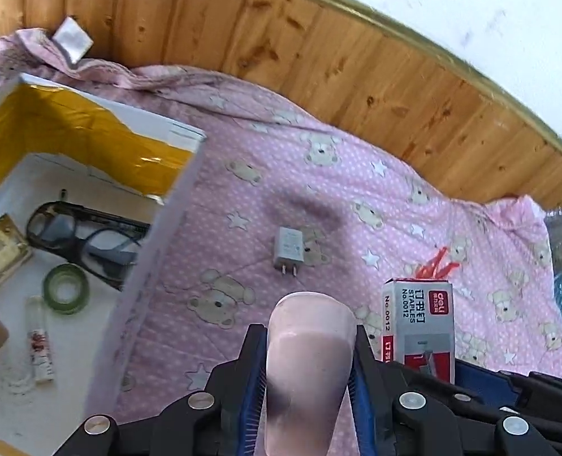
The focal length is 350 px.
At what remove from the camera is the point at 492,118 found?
1.487 ft

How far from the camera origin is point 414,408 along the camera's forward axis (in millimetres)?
70

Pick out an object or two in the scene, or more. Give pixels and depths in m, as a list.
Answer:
- pink stapler [306,376]: 0.089 m
- quilt [419,213]: 0.534 m

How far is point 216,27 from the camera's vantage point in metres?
0.409

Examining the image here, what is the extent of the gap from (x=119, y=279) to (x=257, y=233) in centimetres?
16.9

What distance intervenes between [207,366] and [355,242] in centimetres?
25.0

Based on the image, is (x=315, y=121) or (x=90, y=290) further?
(x=315, y=121)

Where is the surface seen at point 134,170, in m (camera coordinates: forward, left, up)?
(0.349, 0.159, 0.063)

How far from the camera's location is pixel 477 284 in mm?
490

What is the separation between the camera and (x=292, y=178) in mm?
461

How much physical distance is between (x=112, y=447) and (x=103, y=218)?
317 millimetres

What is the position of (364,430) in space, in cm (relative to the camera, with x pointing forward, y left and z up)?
(7.2, -2.0, -4.9)

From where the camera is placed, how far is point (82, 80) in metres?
0.424

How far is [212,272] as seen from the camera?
14.15 inches

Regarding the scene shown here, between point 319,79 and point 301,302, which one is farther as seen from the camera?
point 319,79

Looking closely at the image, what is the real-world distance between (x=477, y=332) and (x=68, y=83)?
0.717 meters

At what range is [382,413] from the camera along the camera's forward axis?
0.236 ft

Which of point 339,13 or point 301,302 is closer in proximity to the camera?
point 301,302
